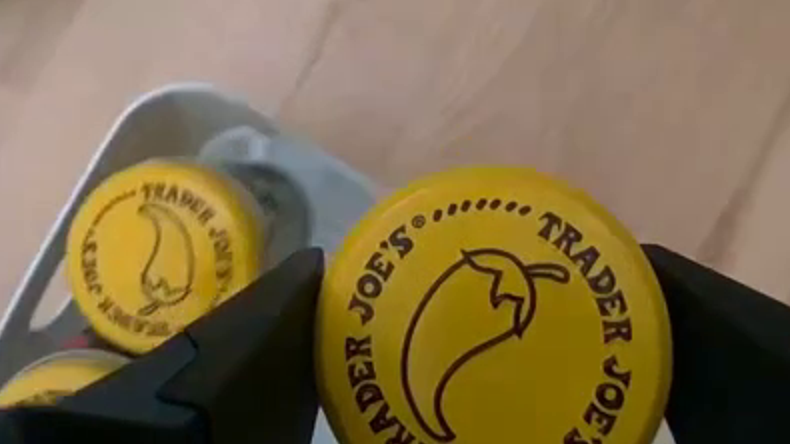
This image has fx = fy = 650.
Q1. Is the yellow-lidded jar at 493,345 at a distance of less than 4 centimetres from the tips of the gripper fingers? Yes or no?
A1. yes

Q2. Lateral shift needed to align the end effector with the yellow lid at 367,403?
A2. left 1.6 centimetres

